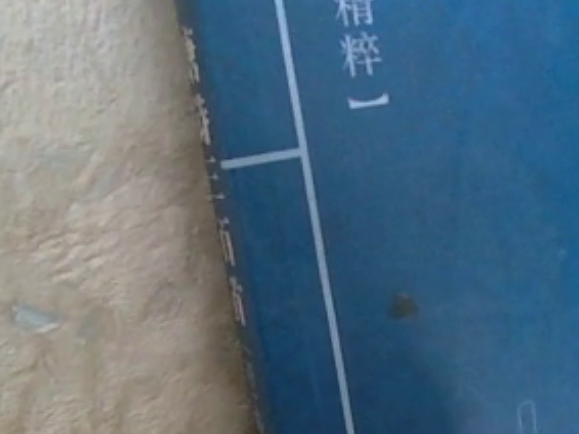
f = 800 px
1. Estimate the camera's range to the spot at pixel (11,82). Measure in centimeters. Answer in JSON.
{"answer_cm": 8.6}
2. Work out how far the spot at pixel (238,295) is from the spot at pixel (82,35). Measure in centimeters. Answer in JSON.
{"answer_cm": 3.1}
3. What depth does the camera see the spot at pixel (320,365) at? Measure in centimeters. Answer in JSON.
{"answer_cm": 8.9}
4. depth from camera for the spot at pixel (512,54)
Measure in centimeters. Answer in JSON.
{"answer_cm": 9.5}
5. What's the length of the vector from the spot at pixel (11,82) to the spot at pixel (168,156)? Measure in centimeters. Answer in JSON.
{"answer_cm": 1.7}
6. Compute the depth of the spot at pixel (526,310) in camera coordinates. Measure in centimeters. Answer in JSON.
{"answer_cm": 9.9}
7. Estimate depth: the spot at pixel (82,35). Measure in centimeters. Answer in JSON.
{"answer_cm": 8.8}
